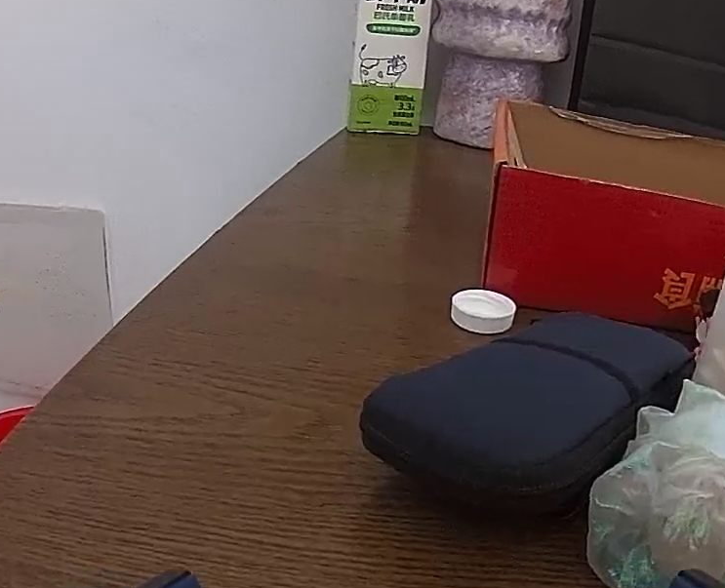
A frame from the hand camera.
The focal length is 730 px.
Compare the white cap at pixel (483, 310) with the surface at (342, 417): which one is closer to the camera?
surface at (342, 417)

Distance to the table at pixel (266, 291) exceeds distance to the surface at (202, 356) by how much, in centimetres? Digits only.
6

How far apart are the navy case at pixel (520, 408) and the table at pixel (266, 291) in real space, point to point, in centimetres? Digits only.
18

Depth ordering question: the navy case at pixel (520, 408) in front of the surface at (445, 68) relative to the camera?
Yes.

Check if the surface at (309, 550) is closer to camera than the surface at (151, 70).
Yes.

What's the depth to the surface at (243, 238), in centimetres? Digits only.
43

